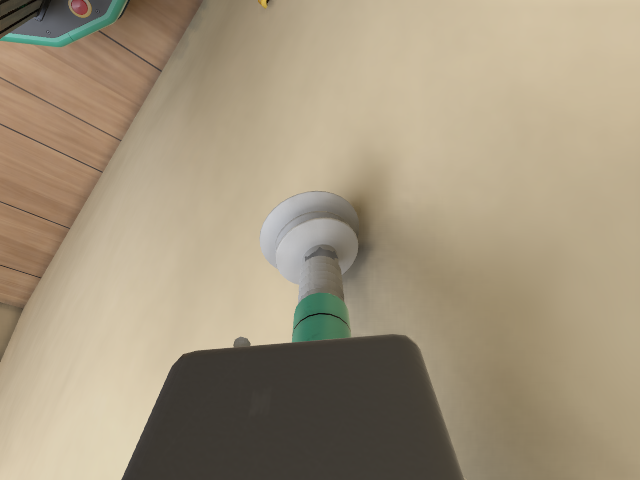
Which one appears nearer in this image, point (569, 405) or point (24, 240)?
point (569, 405)

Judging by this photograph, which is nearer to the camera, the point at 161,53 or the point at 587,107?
the point at 587,107

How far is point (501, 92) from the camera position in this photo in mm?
164

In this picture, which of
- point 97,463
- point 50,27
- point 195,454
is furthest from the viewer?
point 50,27

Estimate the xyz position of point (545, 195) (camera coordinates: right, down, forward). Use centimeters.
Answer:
(7.1, -1.4, 13.1)

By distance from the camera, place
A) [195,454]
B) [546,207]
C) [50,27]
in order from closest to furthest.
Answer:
1. [195,454]
2. [546,207]
3. [50,27]

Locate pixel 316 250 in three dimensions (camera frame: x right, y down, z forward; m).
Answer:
(-0.001, 0.004, 0.165)

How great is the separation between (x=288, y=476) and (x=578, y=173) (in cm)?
12.8

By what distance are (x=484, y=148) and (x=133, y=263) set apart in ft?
1.578

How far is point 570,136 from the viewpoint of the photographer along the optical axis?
5.23 inches

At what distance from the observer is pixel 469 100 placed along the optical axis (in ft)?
0.576

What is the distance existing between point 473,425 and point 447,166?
98 millimetres

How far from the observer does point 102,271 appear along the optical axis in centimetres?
67.4

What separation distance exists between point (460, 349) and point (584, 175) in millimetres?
65

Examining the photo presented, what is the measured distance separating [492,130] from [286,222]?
0.088m

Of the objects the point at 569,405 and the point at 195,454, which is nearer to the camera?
the point at 195,454

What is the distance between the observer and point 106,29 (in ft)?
3.950

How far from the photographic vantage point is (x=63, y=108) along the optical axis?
130.3 centimetres

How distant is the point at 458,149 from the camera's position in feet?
0.554

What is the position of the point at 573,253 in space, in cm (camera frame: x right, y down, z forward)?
(7.2, 0.4, 11.7)

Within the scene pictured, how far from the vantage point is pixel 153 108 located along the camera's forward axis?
1064 mm

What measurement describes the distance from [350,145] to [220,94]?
0.365 m

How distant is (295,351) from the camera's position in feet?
0.166
